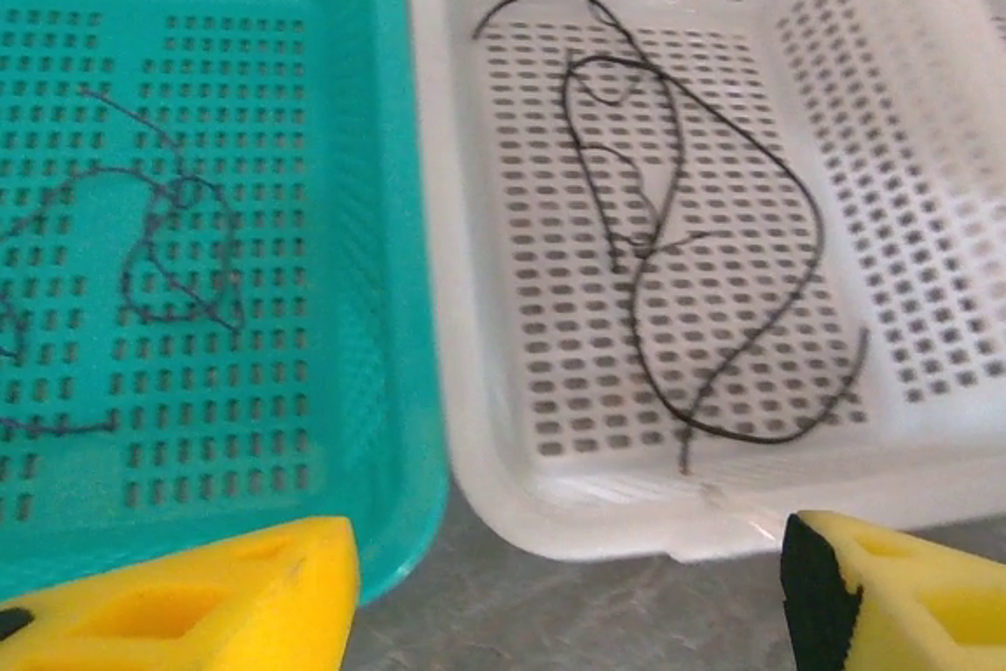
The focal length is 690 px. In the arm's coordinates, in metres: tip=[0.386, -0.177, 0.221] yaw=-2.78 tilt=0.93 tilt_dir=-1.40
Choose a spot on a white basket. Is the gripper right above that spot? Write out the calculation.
White basket: at (813, 0)
Spot straight below the gripper: (438, 603)
Error right in the image ≈ 0.192 m
Error up in the image ≈ 0.325 m
Image right, in the arm's axes = (cos(yaw), sin(yaw)) = (cos(-2.78), sin(-2.78)) = (-0.935, -0.354)
Image up, in the arm's axes = (-sin(yaw), cos(yaw)) = (0.354, -0.935)
Move = error right * image right + error up * image up = 0.192 * (-0.935, -0.354) + 0.325 * (0.354, -0.935) = (-0.064, -0.372) m
Target = tip + move = (0.386, -0.177) + (-0.064, -0.372) = (0.322, -0.549) m
Distance to move = sqrt((-0.064)^2 + (-0.372)^2) = 0.377 m
Lined up (within 0.02 m)? 0.377 >= 0.02, so no
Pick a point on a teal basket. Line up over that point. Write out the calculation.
Teal basket: at (231, 6)
Spot straight below the gripper: (438, 603)
Error right in the image ≈ -0.132 m
Error up in the image ≈ 0.292 m
Image right, in the arm's axes = (cos(yaw), sin(yaw)) = (cos(-2.78), sin(-2.78)) = (-0.935, -0.354)
Image up, in the arm's axes = (-sin(yaw), cos(yaw)) = (0.354, -0.935)
Move = error right * image right + error up * image up = -0.132 * (-0.935, -0.354) + 0.292 * (0.354, -0.935) = (0.227, -0.226) m
Target = tip + move = (0.386, -0.177) + (0.227, -0.226) = (0.613, -0.403) m
Distance to move = sqrt(0.227^2 + (-0.226)^2) = 0.320 m
Lined up already (within 0.02 m)? 0.320 >= 0.02, so no
